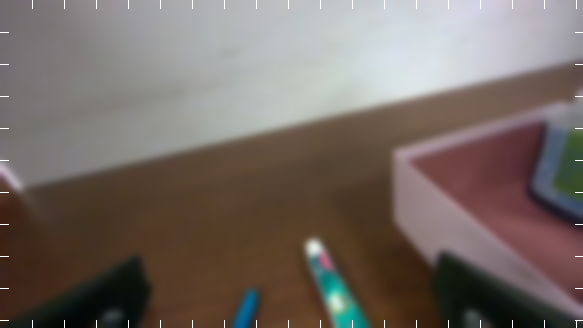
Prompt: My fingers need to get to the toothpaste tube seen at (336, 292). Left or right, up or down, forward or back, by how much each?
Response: To land the fingertips on the toothpaste tube seen at (336, 292), translate the gripper 3.8 cm to the right, 13.5 cm down and 10.7 cm forward.

